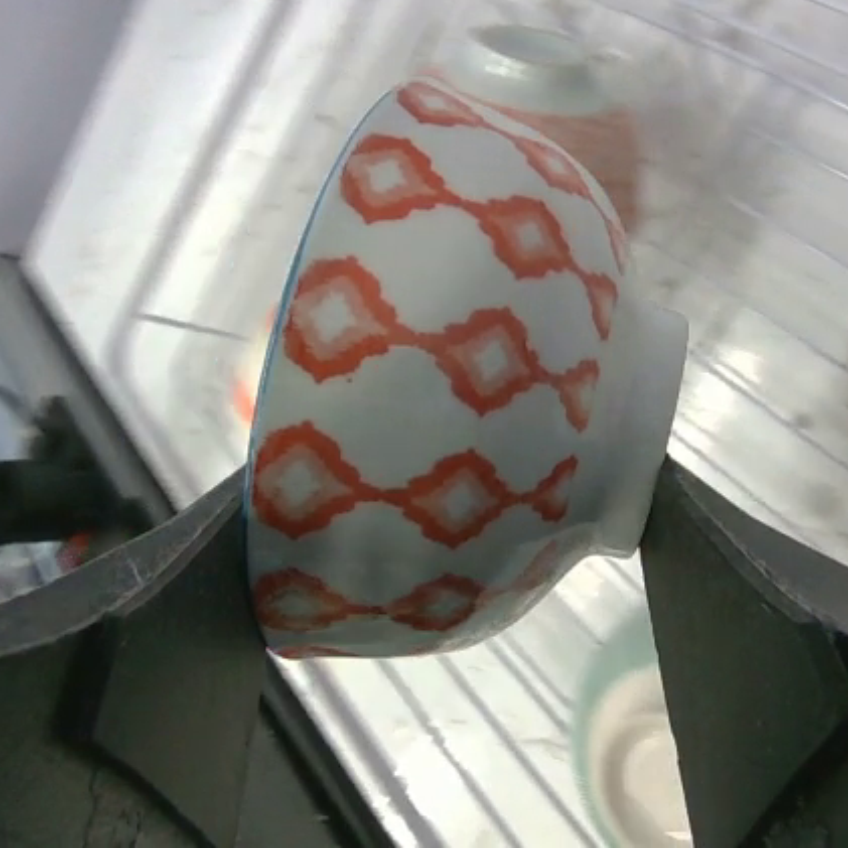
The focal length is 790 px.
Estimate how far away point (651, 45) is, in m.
0.38
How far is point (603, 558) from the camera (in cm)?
36.1
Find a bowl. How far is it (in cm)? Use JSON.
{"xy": [472, 375], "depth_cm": 11.0}
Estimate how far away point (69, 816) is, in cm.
6.8
